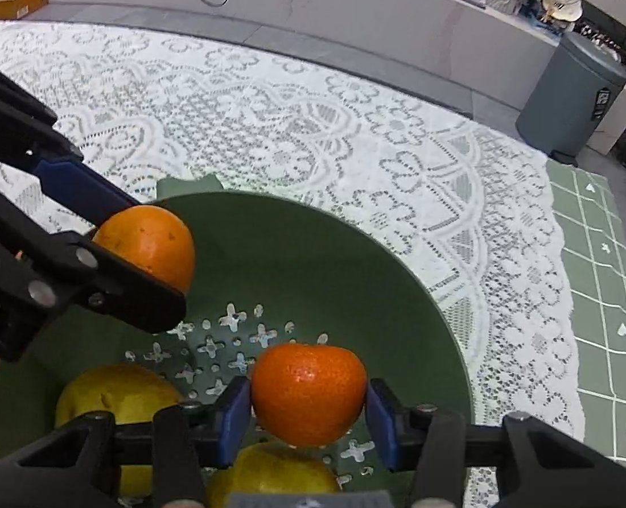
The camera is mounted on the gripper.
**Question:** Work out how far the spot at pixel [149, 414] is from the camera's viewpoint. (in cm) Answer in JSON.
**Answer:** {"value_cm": 15.7}

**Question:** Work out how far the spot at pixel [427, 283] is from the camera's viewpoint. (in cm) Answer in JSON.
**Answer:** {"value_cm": 30.0}

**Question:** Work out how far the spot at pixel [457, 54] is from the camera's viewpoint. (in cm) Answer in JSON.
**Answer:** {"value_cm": 131.0}

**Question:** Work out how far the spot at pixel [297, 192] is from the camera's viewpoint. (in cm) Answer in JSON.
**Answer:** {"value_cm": 33.0}

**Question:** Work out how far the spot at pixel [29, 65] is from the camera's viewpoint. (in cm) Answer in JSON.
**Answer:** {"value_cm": 40.0}

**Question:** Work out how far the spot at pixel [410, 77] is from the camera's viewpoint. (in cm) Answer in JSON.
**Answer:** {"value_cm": 136.2}

